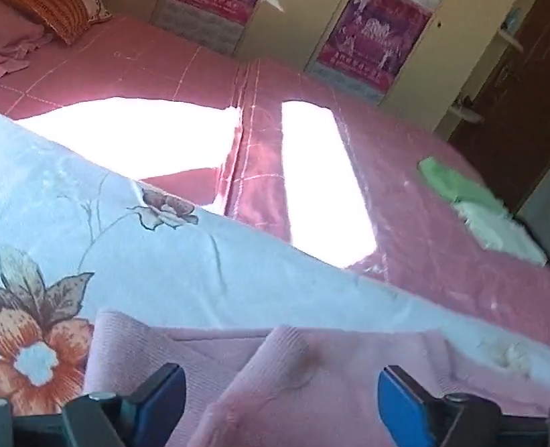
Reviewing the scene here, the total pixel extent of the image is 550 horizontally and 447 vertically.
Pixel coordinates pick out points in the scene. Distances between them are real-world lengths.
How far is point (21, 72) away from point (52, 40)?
0.276m

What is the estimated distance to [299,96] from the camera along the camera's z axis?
4.925 feet

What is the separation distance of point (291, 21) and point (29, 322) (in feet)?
7.060

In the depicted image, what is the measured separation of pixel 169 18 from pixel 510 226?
5.406 ft

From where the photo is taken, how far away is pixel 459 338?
320 mm

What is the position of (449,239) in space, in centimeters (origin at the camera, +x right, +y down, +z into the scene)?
(40.3, 3.4, 110.6)

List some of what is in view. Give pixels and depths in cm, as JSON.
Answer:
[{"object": "pink quilted bedspread", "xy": [433, 204], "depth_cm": 123.8}, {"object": "small pink knit garment", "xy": [319, 445], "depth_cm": 20.0}, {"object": "white cloth", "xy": [500, 228], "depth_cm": 128.7}]

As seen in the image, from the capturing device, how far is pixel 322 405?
0.220 meters

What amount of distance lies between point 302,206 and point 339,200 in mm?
124

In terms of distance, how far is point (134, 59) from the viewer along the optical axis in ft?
4.408

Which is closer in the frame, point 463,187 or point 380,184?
point 380,184

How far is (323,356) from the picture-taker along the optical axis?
0.247 metres

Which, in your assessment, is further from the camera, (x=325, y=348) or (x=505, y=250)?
(x=505, y=250)

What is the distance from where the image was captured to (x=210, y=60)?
1584mm

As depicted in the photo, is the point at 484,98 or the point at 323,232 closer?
the point at 323,232

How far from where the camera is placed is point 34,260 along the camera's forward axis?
0.215m

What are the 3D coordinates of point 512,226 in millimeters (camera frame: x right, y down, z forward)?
(698, 2, 1358)

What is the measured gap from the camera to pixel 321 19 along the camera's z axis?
2.115 meters
